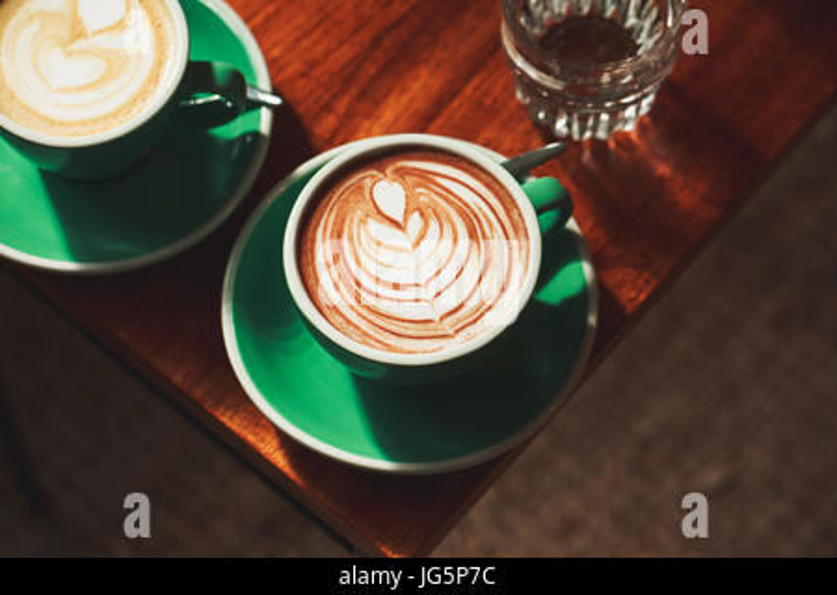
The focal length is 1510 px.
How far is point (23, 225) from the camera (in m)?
0.622
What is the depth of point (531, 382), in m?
0.602
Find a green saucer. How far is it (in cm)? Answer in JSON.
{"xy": [400, 409], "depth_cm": 60.3}
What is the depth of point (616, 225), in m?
0.649
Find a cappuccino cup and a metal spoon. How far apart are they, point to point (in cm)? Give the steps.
Cappuccino cup: pixel (417, 253), depth ≈ 59.0 cm
Metal spoon: pixel (532, 158), depth ≈ 61.3 cm
Offset across the image ≈ 6.1 cm
Depth offset = 61.3 - 59.0 = 2.3 cm
Straight-line distance = sqrt(offset across the image^2 + depth offset^2) = sqrt(6.1^2 + 2.3^2) = 6.5 cm
